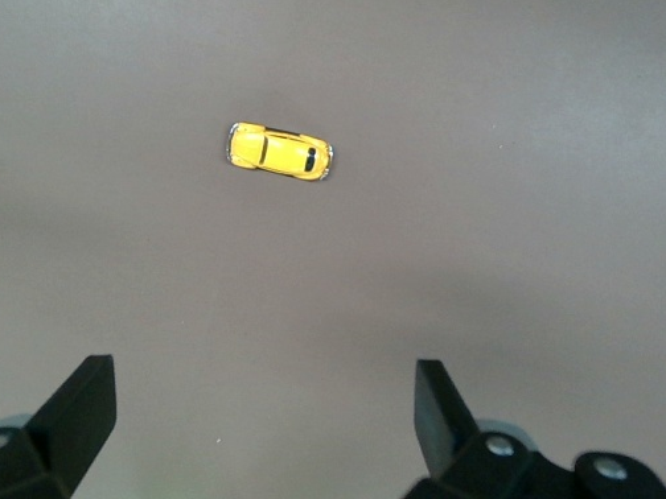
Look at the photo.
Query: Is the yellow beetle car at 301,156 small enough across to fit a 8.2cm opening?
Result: yes
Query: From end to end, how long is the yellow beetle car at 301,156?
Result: about 11.3cm
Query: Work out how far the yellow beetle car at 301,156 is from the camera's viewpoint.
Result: about 53.7cm
